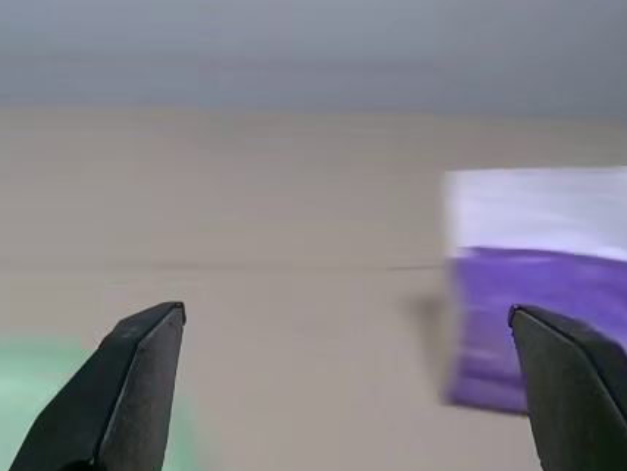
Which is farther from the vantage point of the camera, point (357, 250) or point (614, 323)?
point (357, 250)

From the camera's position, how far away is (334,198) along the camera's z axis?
0.57 metres

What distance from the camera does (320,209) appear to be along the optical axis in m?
0.54

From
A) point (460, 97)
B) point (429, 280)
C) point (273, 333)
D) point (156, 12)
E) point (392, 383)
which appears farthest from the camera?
point (460, 97)

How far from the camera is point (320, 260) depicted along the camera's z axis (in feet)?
1.42

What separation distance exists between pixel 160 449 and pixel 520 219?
9.64 inches

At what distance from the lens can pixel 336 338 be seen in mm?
336

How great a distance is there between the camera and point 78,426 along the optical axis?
77mm

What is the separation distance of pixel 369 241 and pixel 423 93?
0.99 metres

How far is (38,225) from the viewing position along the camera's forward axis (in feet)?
1.51

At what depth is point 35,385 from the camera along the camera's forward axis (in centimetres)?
24.9

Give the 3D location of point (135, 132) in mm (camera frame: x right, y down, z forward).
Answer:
(-238, -137, 771)

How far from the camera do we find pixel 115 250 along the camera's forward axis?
0.43 meters

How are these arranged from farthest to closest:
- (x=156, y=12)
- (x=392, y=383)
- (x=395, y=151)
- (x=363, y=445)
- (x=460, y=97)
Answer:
(x=460, y=97) > (x=156, y=12) > (x=395, y=151) > (x=392, y=383) > (x=363, y=445)

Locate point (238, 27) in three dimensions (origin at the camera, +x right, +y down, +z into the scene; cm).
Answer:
(-16.3, -45.1, 126.1)

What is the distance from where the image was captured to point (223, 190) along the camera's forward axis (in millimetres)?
570

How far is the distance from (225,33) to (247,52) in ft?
0.20

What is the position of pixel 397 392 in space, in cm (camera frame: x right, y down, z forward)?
(4.3, 8.1, 29.3)

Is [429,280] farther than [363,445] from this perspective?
Yes

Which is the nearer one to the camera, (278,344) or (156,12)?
(278,344)

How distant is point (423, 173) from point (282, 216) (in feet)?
0.76

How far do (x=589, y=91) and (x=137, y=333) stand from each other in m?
1.54

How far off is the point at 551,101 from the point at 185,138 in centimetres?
102.1
